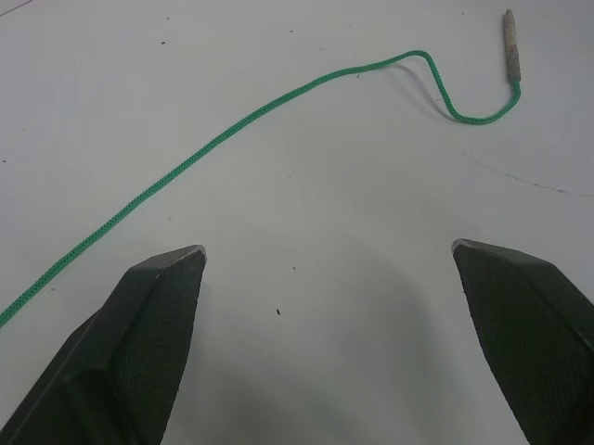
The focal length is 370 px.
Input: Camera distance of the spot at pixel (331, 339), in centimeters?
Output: 11.6 centimeters
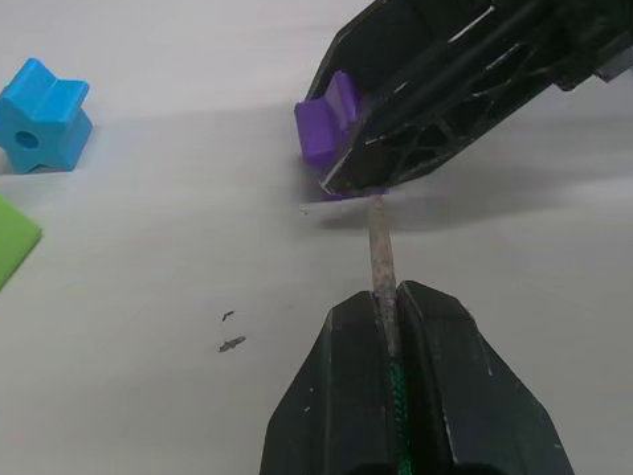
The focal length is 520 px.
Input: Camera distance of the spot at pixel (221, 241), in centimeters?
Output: 16.7 centimeters
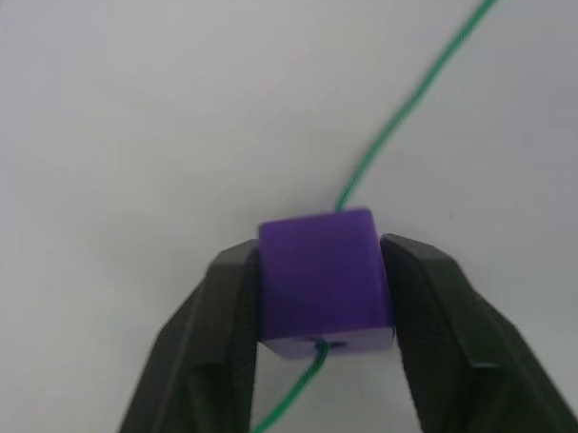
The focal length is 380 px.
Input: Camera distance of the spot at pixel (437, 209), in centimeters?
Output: 10.9 centimeters
